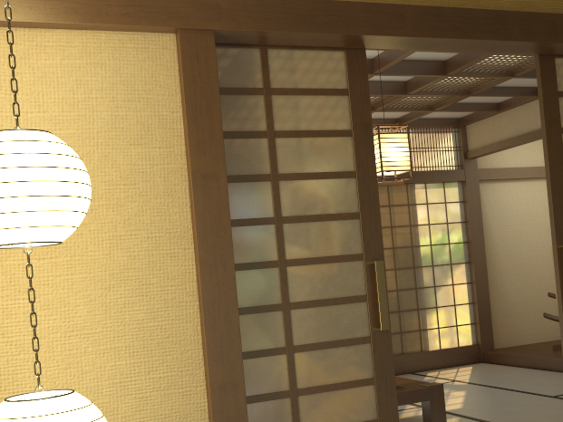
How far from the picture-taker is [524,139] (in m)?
8.65

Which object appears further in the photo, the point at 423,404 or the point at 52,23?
the point at 423,404

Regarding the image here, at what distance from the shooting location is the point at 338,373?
3.38 meters

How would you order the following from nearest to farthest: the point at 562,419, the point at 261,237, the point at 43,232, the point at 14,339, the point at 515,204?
the point at 43,232
the point at 14,339
the point at 261,237
the point at 562,419
the point at 515,204

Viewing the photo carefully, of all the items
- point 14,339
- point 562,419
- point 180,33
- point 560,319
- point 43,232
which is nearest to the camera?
point 43,232

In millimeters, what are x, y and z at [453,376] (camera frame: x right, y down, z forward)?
(1880, 1805, 8598)

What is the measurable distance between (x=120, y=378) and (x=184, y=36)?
1301 mm

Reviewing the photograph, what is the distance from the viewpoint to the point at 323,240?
342 cm

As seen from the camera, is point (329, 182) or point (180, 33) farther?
point (329, 182)

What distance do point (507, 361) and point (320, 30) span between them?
266 inches

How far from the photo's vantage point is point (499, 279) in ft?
32.2

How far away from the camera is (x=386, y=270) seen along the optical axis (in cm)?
931

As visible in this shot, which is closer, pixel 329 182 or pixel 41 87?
pixel 41 87

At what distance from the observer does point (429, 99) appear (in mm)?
8305

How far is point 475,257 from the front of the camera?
964 cm

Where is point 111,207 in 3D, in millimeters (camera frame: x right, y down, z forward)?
(-621, -10, 3007)

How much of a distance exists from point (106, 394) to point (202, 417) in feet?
1.22

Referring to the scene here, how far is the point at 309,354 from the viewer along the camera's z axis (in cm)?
334

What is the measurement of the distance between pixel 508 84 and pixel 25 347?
639 cm

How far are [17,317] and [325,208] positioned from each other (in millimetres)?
1310

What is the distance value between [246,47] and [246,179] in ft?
1.80

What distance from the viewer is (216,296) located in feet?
10.0

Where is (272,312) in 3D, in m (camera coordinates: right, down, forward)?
(-0.04, 0.42, 3.31)
